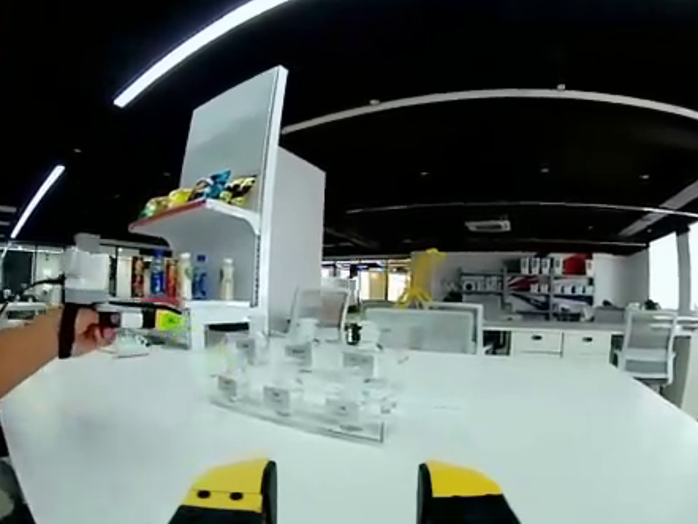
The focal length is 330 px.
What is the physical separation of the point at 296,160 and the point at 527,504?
389.0cm

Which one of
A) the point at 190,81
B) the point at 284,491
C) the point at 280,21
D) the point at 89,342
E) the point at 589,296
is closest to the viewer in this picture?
the point at 284,491

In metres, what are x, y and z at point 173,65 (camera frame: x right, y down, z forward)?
(-1.281, -1.509, 1.913)

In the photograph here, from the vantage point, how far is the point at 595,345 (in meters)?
1.865

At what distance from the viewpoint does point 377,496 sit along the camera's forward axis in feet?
0.871

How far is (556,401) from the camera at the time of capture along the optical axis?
0.526 meters

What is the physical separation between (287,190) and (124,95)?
2.043 metres

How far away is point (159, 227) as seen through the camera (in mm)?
1390

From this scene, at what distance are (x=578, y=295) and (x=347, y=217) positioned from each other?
4.128 meters

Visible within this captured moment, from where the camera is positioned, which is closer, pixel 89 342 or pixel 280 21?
pixel 89 342

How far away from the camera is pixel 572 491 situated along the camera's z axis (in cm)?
22.2

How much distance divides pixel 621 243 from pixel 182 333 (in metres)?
6.283

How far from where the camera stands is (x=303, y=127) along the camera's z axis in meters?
3.373

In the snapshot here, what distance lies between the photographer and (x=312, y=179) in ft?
13.270

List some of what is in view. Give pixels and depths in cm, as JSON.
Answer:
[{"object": "shelf", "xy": [227, 231], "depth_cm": 138.2}]

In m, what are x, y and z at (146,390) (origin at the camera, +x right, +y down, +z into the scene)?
(-0.415, 0.247, 0.549)

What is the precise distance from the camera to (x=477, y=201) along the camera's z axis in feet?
16.378

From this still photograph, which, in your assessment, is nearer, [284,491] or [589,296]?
[284,491]
